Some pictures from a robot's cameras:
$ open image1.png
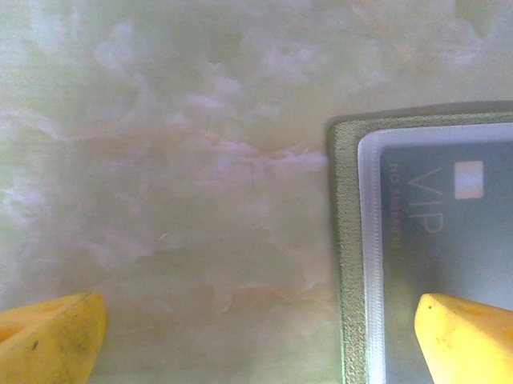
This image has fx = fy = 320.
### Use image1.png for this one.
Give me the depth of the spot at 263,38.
Roughly 3.7 inches.

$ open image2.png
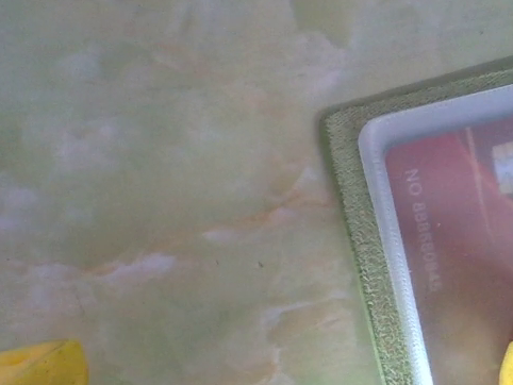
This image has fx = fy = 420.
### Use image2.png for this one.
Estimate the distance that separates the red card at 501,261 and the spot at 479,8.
I get 2.3 inches.

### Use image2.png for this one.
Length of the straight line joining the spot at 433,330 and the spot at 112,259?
Looks like 3.1 inches.

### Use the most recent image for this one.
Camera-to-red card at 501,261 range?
The red card at 501,261 sits about 3.7 inches away.

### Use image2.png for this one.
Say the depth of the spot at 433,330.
Somewhere near 3.8 inches.

